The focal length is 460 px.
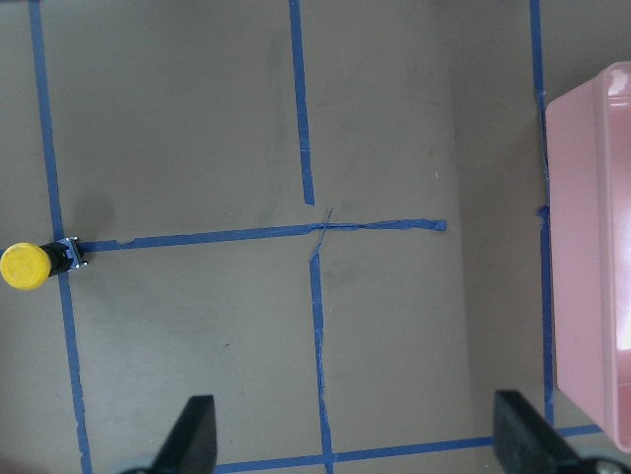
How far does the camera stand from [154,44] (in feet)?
1.41

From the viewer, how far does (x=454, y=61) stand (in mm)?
446

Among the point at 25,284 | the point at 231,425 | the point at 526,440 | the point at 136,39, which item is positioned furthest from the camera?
the point at 231,425

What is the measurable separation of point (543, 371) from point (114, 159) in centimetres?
48.1

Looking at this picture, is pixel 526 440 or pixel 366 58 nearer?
pixel 526 440

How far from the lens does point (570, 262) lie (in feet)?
1.41

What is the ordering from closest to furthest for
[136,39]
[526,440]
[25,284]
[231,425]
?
[526,440]
[25,284]
[136,39]
[231,425]

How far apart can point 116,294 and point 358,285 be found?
0.24m

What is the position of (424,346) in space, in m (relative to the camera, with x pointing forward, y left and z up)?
(0.467, -0.110, -0.109)

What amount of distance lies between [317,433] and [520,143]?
35.6 cm

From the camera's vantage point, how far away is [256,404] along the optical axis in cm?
46.3

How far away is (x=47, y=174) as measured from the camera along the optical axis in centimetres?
43.5

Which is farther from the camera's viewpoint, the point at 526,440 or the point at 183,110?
the point at 183,110

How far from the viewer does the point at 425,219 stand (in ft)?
1.50

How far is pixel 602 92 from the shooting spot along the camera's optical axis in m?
0.36

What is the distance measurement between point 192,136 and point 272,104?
8.3cm

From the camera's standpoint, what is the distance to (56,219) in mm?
439

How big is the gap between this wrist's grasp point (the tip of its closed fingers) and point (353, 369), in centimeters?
31.5

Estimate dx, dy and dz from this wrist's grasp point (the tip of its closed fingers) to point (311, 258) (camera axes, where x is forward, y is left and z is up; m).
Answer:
(0.294, 0.018, 0.038)

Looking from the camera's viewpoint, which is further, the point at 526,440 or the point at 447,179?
the point at 447,179

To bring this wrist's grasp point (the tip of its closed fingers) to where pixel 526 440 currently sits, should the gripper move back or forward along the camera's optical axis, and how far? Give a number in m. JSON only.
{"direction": "back", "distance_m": 0.039}

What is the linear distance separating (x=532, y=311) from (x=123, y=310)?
0.41 meters

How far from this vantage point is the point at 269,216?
449mm

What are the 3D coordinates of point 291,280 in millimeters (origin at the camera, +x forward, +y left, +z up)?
(455, 25, -42)

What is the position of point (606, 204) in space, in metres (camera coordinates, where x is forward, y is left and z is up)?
(0.364, -0.232, 0.027)

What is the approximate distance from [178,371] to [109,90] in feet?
0.92

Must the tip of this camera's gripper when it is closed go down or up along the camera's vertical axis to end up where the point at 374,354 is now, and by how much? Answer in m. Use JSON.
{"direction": "down", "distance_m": 0.059}
